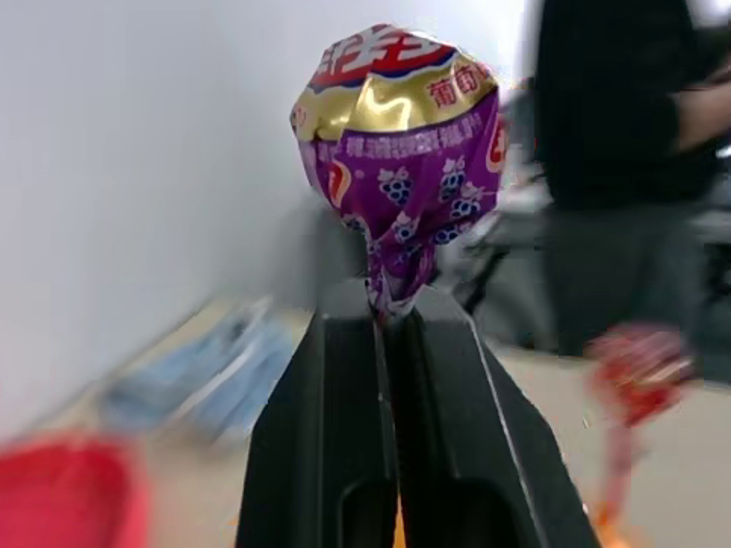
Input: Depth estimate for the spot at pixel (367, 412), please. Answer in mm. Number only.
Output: 65
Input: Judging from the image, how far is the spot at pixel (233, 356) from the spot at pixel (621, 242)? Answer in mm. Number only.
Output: 679
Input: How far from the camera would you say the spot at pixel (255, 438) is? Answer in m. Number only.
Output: 0.065
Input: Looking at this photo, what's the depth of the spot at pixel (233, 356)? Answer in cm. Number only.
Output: 65.7
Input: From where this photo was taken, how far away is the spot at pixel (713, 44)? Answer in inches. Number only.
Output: 34.9
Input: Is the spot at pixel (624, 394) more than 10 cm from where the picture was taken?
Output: yes
